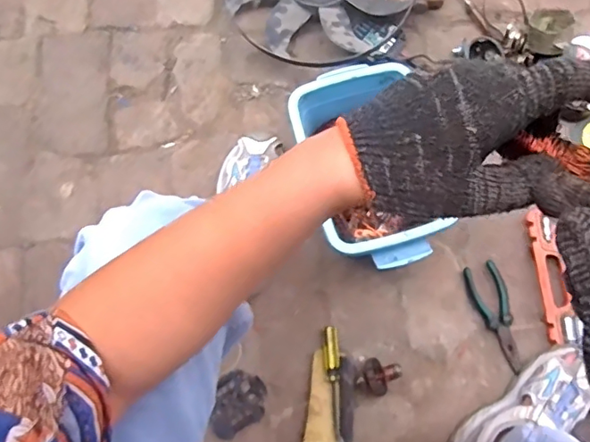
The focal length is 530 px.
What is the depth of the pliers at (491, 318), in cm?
85.3
